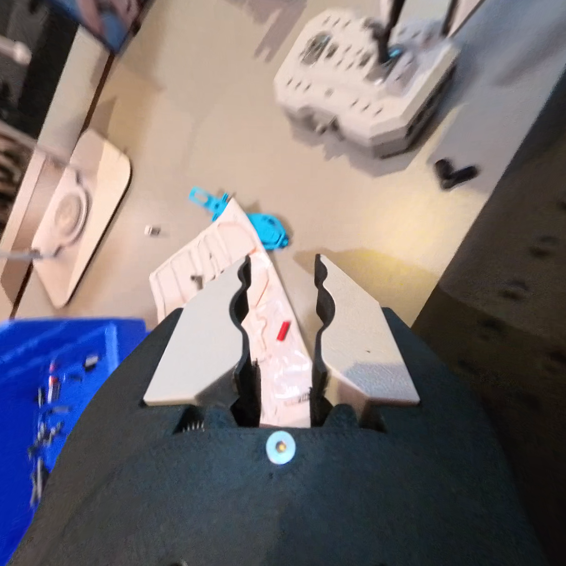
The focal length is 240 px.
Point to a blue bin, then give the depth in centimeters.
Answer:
[61,352], 21.4 centimeters

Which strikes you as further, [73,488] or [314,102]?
[314,102]

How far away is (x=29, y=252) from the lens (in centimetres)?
32.4

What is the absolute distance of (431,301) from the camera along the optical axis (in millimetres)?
128

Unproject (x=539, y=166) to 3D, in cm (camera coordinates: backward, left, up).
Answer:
(-10.9, -11.8, 5.4)

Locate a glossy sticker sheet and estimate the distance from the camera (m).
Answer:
(214,263), 0.210 m

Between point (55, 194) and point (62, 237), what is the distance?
0.301 ft

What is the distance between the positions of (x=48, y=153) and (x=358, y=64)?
0.397 m

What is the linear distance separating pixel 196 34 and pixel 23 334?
33.7 centimetres

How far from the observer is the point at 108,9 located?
0.306m

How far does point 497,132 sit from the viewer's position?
13.1cm

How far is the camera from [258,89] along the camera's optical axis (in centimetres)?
21.4

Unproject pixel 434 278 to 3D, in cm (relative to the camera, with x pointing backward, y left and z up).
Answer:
(-13.7, -8.7, 0.3)

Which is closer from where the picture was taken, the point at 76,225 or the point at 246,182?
the point at 246,182

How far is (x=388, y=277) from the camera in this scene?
14.8 centimetres

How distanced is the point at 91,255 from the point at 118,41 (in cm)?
30.5

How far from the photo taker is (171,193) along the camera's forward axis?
0.251 metres

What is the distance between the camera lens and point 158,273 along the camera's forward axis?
0.799 feet
